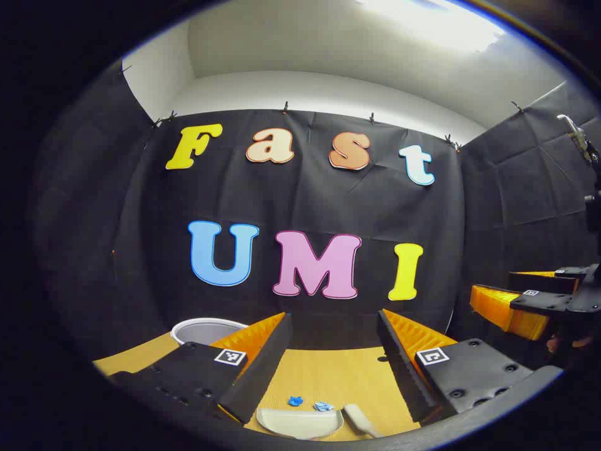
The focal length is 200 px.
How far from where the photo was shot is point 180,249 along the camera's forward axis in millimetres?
698

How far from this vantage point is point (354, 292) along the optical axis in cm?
67.2

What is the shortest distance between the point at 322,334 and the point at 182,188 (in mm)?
874

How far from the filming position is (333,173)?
779 millimetres

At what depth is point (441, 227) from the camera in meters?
0.739

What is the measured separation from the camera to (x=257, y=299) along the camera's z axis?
664mm

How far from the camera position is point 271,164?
30.63 inches

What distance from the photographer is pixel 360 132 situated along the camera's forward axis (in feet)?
2.735

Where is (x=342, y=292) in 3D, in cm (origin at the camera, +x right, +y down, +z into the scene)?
(14.5, 27.2, 66.8)

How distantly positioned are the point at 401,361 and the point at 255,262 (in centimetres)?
66.4

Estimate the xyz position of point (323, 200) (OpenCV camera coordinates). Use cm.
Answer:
(8.5, -10.6, 74.6)

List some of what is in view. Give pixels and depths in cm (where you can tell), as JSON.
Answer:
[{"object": "small broom", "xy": [358, 421]}, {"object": "white garbage bin", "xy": [205, 329], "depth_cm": 40.5}, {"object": "pale dustpan", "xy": [298, 423]}]

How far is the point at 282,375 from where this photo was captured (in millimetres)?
439

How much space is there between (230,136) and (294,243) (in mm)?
631

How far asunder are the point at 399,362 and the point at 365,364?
64.4 cm
